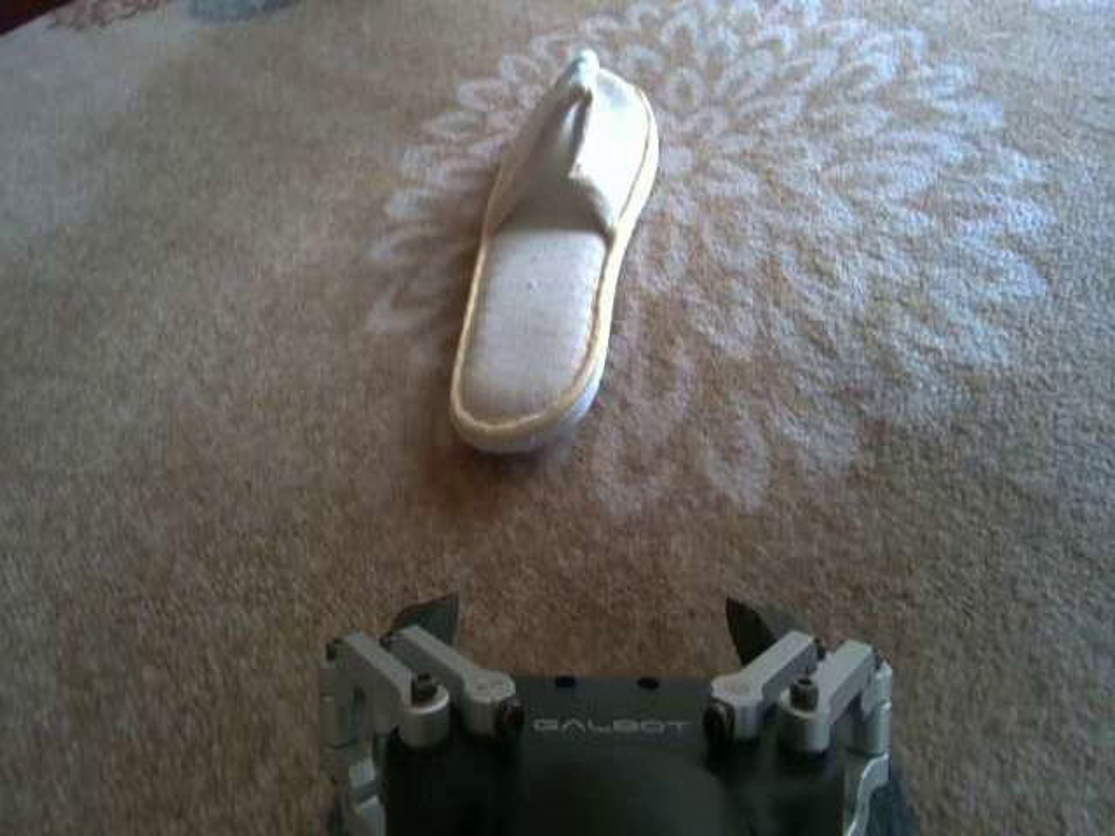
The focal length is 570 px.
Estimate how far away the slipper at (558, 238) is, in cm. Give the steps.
True span ~ 23.7 cm
Edges: (501, 452), (603, 70)
Span in pixels = sqrt((603 - 501)**2 + (452 - 70)**2) = 395 px
Distance from the camera = focal length * true span / span in pixels = 570 * 23.7 / 395 = 34.2 cm
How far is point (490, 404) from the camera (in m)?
0.273
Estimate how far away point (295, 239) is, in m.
0.416
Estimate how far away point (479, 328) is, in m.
0.306
